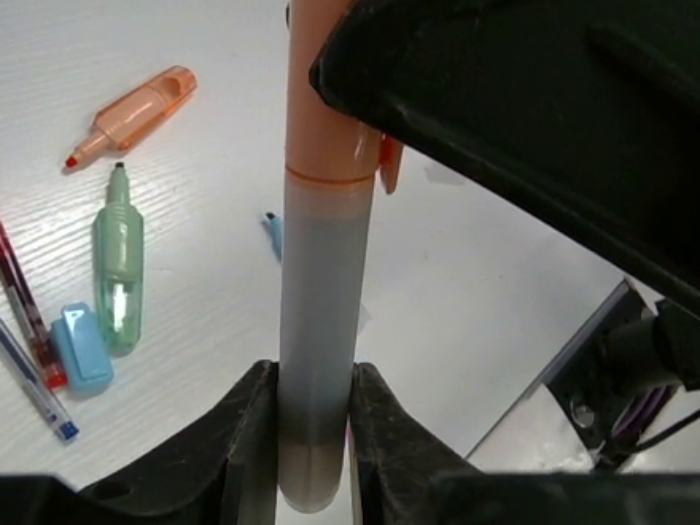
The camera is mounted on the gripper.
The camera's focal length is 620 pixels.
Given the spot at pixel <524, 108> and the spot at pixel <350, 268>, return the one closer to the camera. The spot at pixel <524, 108>
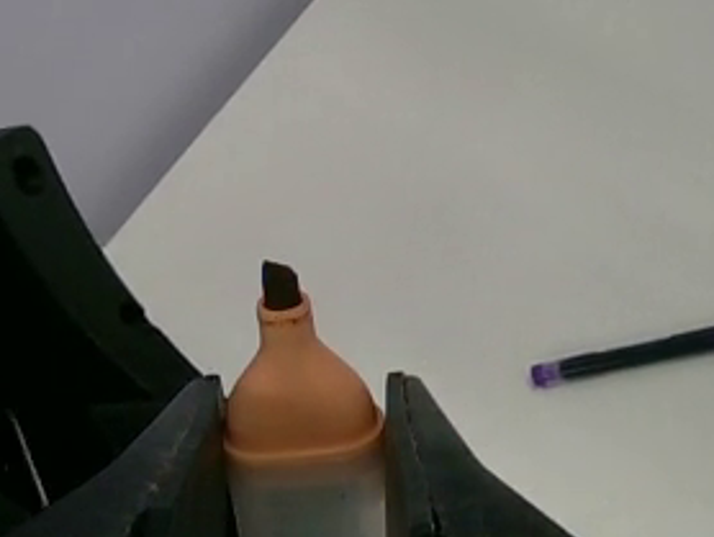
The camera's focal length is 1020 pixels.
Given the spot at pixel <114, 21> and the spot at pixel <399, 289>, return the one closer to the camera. The spot at pixel <399, 289>
